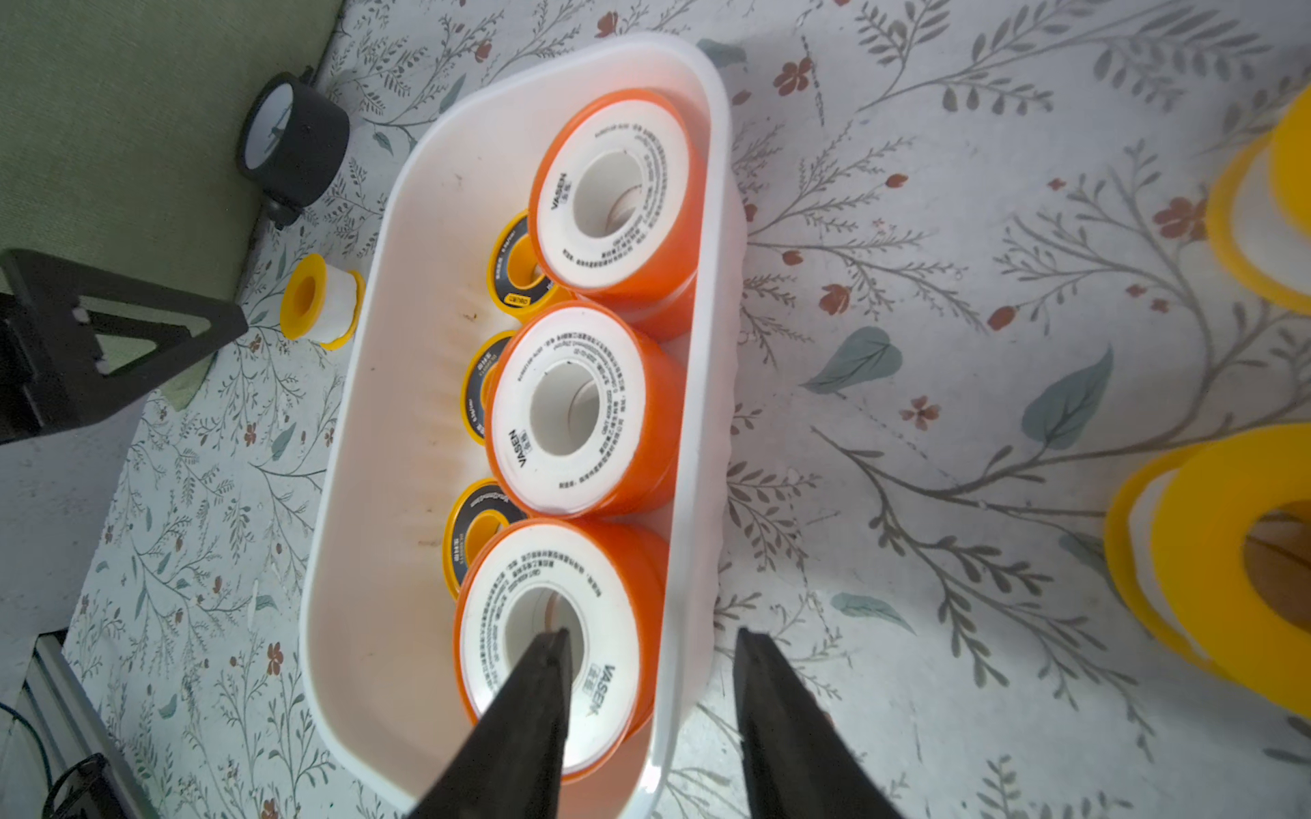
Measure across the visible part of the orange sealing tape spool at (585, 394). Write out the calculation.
Actual size ≈ 6.8 cm
Edges: (576, 516), (593, 303)
Apparent size = sqrt((593 - 576)^2 + (516 - 303)^2) = 214 px
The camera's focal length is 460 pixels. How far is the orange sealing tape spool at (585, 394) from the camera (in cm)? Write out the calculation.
Depth = focal length * actual size / apparent size = 460 * 6.8 / 214 = 14.6 cm
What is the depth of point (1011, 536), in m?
0.139
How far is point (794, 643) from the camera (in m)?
0.161
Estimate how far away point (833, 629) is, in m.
0.156
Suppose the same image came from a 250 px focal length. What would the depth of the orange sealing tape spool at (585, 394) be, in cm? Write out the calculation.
Depth = focal length * actual size / apparent size = 250 * 6.8 / 214 = 7.9 cm
